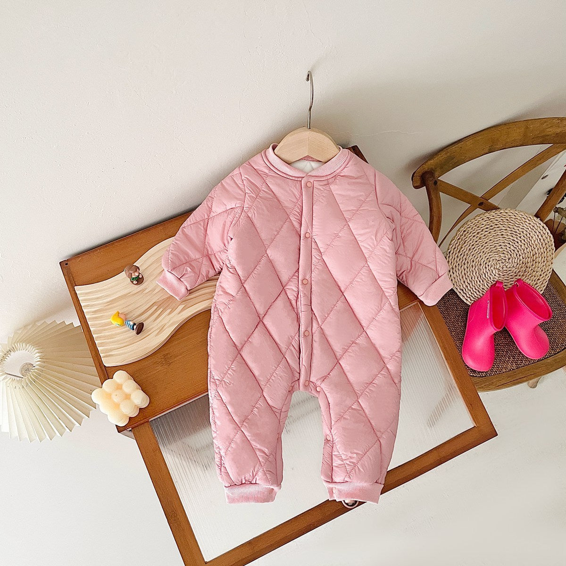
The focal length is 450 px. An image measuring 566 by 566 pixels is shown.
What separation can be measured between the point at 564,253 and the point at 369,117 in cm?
132

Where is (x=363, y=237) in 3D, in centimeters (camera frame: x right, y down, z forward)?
(17, -9, 95)

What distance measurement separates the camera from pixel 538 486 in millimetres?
1605

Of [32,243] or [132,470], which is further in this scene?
[132,470]

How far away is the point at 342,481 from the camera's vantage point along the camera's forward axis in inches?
36.5

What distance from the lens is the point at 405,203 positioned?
1023 millimetres

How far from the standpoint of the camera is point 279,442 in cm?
96

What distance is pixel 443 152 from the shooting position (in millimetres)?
1267

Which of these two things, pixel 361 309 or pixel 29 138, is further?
pixel 361 309

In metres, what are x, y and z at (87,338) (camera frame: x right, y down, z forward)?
(-0.44, 0.13, 1.02)

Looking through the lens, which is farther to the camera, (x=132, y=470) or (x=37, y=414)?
(x=132, y=470)

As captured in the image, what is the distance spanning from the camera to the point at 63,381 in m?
1.11

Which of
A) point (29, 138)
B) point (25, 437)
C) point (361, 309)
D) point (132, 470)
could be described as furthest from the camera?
point (132, 470)

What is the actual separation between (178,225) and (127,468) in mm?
927

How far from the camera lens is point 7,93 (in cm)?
72

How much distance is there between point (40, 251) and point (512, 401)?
165 cm

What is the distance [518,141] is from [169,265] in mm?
1016

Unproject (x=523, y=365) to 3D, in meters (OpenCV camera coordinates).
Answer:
(0.68, 0.23, 1.27)

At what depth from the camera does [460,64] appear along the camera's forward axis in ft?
3.43

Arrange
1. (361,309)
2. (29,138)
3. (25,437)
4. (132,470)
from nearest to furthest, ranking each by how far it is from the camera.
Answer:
(29,138), (361,309), (25,437), (132,470)

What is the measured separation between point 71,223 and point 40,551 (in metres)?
1.12

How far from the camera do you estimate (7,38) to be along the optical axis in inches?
25.8

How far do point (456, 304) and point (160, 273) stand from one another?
2.78ft
